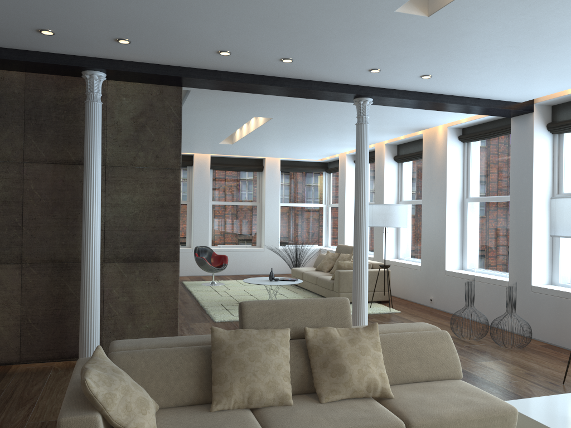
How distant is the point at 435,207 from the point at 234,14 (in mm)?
5634

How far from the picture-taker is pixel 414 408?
2913mm

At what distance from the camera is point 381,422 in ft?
8.99

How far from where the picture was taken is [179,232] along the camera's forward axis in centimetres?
538

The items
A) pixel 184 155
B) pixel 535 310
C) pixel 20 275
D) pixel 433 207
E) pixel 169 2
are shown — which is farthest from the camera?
pixel 184 155

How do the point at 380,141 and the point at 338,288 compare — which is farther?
the point at 380,141

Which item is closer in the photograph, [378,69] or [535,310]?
[378,69]

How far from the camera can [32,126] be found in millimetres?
4934

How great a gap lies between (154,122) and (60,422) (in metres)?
3.65

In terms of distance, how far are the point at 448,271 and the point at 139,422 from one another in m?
6.47

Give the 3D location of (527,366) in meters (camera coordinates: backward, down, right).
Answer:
(-5.10, 1.57, 2.50)

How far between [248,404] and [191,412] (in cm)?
33

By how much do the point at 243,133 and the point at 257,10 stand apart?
5.83 m

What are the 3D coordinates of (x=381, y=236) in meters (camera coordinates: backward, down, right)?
(-10.03, 0.45, 1.95)

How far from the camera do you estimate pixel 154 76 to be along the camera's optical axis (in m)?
4.97

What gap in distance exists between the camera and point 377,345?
10.7ft

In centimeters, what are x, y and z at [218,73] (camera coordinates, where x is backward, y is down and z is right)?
(-508, -144, -68)

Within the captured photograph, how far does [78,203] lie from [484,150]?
19.5ft

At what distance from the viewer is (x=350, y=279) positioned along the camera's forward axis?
8.49 m

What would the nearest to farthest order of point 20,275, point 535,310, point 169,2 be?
point 169,2, point 20,275, point 535,310

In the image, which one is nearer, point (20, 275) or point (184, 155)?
point (20, 275)

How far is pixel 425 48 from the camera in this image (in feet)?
14.2

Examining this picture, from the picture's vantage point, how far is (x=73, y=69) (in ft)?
15.6
